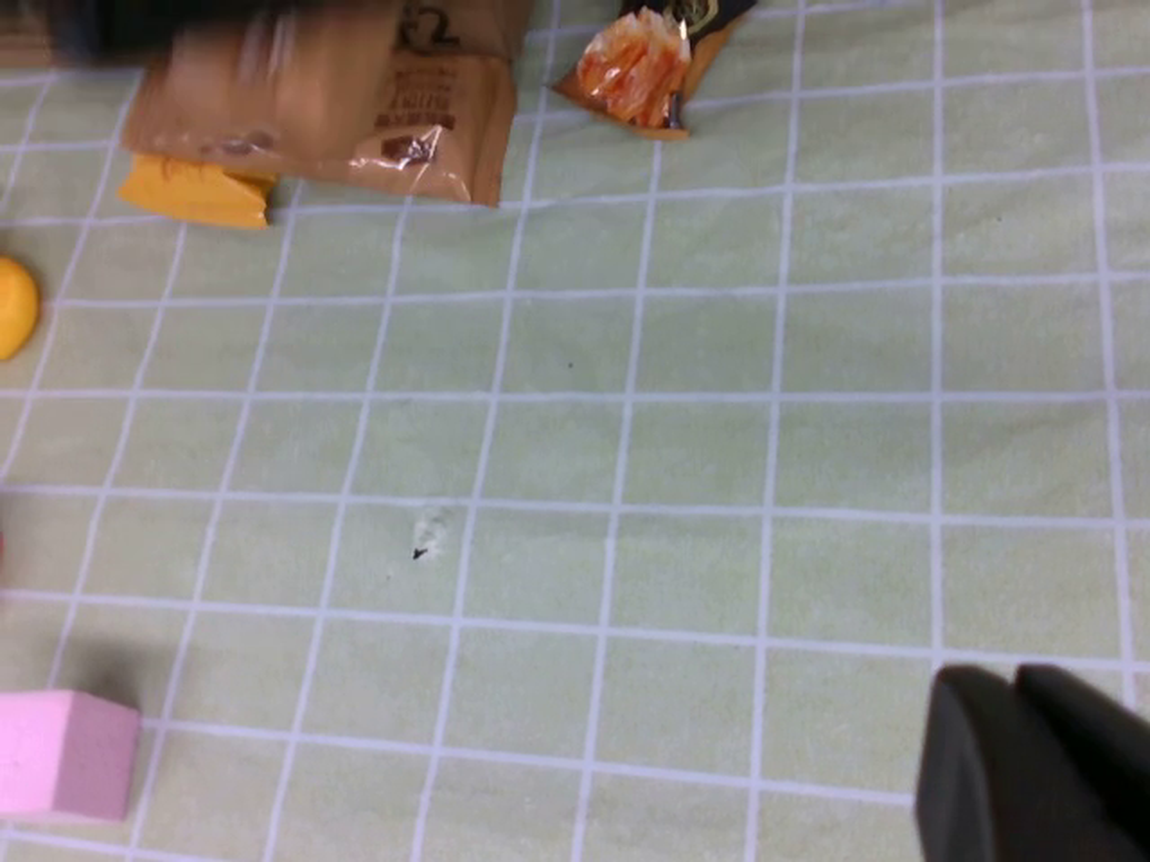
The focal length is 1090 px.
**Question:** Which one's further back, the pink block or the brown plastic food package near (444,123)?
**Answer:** The brown plastic food package.

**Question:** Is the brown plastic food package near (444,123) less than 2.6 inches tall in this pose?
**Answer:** Yes.

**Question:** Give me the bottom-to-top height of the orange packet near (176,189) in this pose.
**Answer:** Approximately 0.9 inches.

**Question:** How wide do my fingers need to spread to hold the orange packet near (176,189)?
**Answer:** Approximately 0.9 inches.

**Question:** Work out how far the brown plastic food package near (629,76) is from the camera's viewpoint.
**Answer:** Approximately 15.5 inches.

